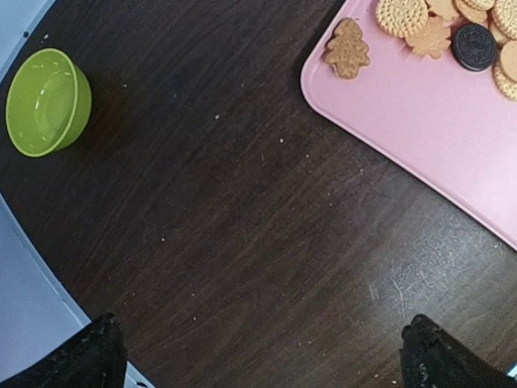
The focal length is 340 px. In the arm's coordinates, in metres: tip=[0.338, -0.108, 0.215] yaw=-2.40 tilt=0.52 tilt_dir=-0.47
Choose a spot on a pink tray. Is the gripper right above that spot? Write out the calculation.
Pink tray: at (496, 153)
Spot straight below the gripper: (308, 236)
Error right in the image: about 0.178 m
Error up in the image: about 0.073 m
Image right, in the arm's axes = (cos(yaw), sin(yaw)) = (cos(-2.40), sin(-2.40)) = (-0.737, -0.675)
Image up, in the arm's axes = (-sin(yaw), cos(yaw)) = (0.675, -0.737)
Move = error right * image right + error up * image up = 0.178 * (-0.737, -0.675) + 0.073 * (0.675, -0.737) = (-0.082, -0.174) m
Goal = tip + move = (0.338, -0.108) + (-0.082, -0.174) = (0.256, -0.282) m
Length of the move = sqrt((-0.082)^2 + (-0.174)^2) = 0.192 m
Lined up (within 0.02 m)? 0.192 >= 0.02, so no
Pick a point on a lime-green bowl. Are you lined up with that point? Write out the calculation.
Lime-green bowl: at (50, 95)
Spot straight below the gripper: (308, 236)
Error right in the image: about -0.287 m
Error up in the image: about 0.143 m
Image right, in the arm's axes = (cos(yaw), sin(yaw)) = (cos(-2.40), sin(-2.40)) = (-0.737, -0.675)
Image up, in the arm's axes = (-sin(yaw), cos(yaw)) = (0.675, -0.737)
Move = error right * image right + error up * image up = -0.287 * (-0.737, -0.675) + 0.143 * (0.675, -0.737) = (0.308, 0.088) m
Goal = tip + move = (0.338, -0.108) + (0.308, 0.088) = (0.646, -0.020) m
Length of the move = sqrt(0.308^2 + 0.088^2) = 0.320 m
Lined up (within 0.02 m)? 0.320 >= 0.02, so no
